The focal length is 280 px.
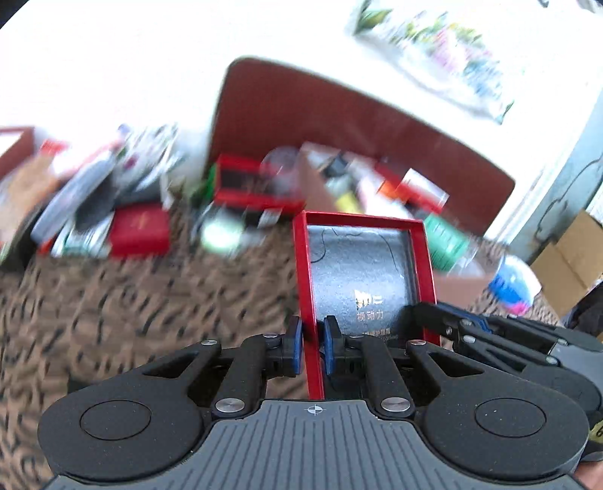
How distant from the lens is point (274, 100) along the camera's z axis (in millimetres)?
409

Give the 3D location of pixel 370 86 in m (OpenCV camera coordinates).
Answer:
(0.106, -0.315, 0.449)

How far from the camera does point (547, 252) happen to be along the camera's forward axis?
1.14 metres

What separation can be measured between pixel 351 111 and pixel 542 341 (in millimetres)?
460

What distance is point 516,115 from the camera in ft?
1.88

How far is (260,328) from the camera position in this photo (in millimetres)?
314

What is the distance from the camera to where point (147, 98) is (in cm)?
34.6

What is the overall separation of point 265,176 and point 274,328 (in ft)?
0.83

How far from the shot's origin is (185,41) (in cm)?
30.3

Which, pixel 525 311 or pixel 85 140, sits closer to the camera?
pixel 85 140

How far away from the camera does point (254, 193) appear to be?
0.42 m

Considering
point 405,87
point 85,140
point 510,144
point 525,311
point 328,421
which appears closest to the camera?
point 328,421

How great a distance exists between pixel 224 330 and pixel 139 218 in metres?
0.19

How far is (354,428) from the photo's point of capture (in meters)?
0.05

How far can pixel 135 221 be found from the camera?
0.32m

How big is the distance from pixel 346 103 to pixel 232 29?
0.781ft

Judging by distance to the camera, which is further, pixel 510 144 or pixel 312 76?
pixel 510 144

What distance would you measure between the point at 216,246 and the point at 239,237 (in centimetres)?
3.8

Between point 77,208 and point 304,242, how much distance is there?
32.5cm

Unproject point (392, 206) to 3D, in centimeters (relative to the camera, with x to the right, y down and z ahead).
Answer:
(10.9, -6.8, 37.4)

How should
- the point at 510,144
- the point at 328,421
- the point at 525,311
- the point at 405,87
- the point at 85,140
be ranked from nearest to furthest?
the point at 328,421 → the point at 85,140 → the point at 405,87 → the point at 525,311 → the point at 510,144

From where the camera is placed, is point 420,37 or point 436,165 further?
point 436,165

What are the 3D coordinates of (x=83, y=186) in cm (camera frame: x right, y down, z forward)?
(-29.2, -8.8, 26.0)
